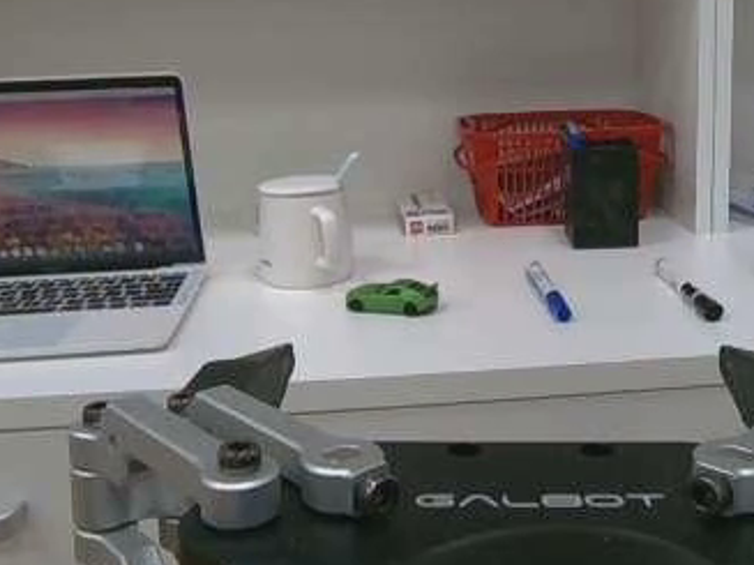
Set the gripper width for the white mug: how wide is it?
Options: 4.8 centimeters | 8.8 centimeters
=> 8.8 centimeters
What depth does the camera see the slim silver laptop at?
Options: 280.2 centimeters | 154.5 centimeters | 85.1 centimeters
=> 85.1 centimeters
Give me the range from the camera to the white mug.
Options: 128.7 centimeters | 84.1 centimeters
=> 84.1 centimeters
